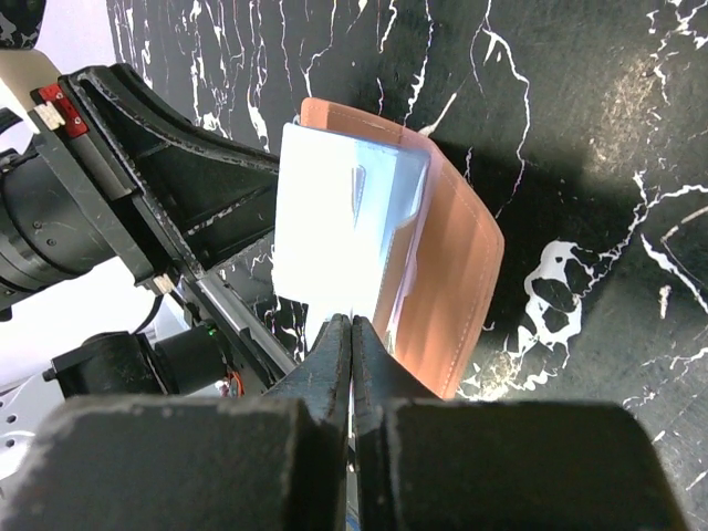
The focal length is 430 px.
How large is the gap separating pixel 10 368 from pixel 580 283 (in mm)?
783

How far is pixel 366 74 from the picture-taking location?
0.656 feet

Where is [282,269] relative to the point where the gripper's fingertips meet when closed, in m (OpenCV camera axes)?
(-0.032, -0.020, 0.044)

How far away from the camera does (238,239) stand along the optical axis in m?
0.221

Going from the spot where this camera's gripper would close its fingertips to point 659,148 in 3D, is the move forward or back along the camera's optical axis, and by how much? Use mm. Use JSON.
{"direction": "back", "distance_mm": 27}

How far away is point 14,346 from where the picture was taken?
24.78 inches

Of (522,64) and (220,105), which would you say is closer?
(522,64)

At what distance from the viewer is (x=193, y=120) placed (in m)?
0.370

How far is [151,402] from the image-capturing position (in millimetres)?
35

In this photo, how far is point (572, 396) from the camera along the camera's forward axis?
0.549 feet

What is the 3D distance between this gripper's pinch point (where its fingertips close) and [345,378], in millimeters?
58

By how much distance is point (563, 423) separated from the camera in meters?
0.033

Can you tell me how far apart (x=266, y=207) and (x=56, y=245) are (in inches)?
3.77

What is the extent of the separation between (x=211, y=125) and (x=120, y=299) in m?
0.483

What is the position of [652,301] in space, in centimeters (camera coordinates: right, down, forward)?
(9.3, 1.0, 13.5)

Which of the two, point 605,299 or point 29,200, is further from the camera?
point 29,200

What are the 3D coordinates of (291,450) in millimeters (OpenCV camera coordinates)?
(-5, 15, 35)

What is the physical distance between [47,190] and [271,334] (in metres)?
0.218

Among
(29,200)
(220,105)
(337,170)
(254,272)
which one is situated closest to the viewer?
(337,170)

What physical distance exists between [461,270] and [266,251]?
195mm

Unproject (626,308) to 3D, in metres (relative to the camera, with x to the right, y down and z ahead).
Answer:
(0.089, 0.013, 0.142)

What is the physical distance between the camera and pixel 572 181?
0.471 feet

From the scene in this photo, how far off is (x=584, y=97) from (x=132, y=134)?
17.5 cm

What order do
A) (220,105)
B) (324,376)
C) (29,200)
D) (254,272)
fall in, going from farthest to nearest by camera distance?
(254,272)
(220,105)
(29,200)
(324,376)

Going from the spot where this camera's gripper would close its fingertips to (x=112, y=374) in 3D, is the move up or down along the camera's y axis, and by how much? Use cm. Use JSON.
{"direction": "down", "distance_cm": 7.1}

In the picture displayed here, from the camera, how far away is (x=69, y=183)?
0.175m

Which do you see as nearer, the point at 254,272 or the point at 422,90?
the point at 422,90
